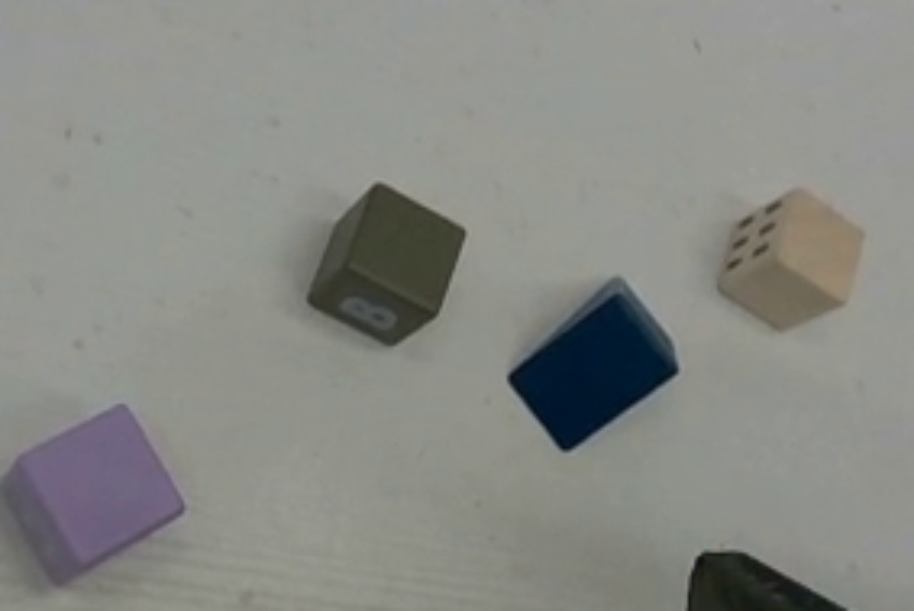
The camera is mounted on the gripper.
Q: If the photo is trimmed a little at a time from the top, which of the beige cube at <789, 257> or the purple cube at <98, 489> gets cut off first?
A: the beige cube
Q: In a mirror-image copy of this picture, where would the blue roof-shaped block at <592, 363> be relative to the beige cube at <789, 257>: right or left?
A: right
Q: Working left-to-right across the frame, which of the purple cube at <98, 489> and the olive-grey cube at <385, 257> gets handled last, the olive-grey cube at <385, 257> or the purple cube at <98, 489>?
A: the olive-grey cube
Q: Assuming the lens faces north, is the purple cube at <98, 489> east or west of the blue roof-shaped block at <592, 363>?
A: west
